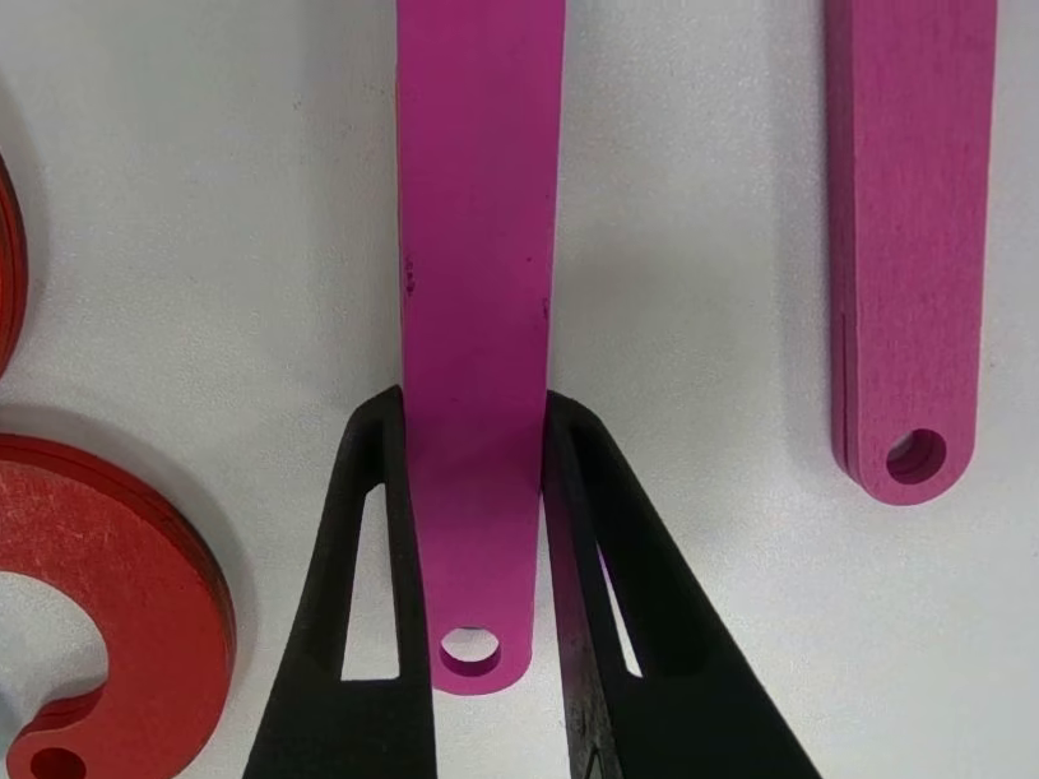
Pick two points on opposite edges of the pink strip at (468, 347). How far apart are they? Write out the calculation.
Physical span: about 1.8 cm
Opposite edges: (403, 347), (547, 347)
Span in the image = 547 - 403 = 144 px
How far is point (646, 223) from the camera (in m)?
0.116
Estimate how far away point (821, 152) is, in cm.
11.3
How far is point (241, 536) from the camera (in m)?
0.135
